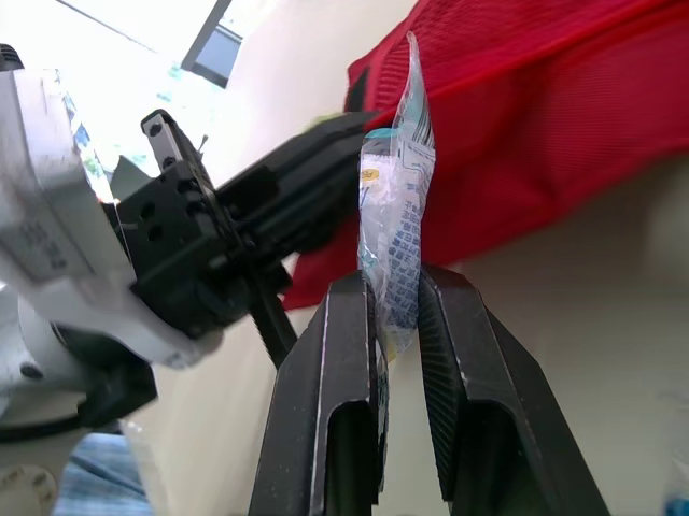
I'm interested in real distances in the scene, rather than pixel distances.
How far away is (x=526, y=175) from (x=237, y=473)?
0.234m

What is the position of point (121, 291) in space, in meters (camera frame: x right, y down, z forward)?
(-0.068, 0.010, 0.125)

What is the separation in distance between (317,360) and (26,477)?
0.633 ft

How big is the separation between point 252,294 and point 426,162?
83 millimetres

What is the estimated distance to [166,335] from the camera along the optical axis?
137 mm

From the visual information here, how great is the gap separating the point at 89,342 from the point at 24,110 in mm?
83

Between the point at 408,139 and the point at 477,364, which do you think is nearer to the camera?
the point at 477,364

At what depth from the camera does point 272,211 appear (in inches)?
5.69

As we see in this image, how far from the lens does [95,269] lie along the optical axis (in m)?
0.116

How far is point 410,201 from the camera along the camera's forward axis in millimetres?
88

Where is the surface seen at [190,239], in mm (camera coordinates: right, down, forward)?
(-49, -6, 131)

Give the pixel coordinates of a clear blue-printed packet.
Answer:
[397, 215]

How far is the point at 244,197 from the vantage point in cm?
14.7

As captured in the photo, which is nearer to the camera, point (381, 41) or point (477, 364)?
point (477, 364)

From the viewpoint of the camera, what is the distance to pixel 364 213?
90 mm

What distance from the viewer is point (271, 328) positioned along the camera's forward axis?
0.487ft

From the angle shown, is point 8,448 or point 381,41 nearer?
point 8,448

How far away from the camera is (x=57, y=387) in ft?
0.498
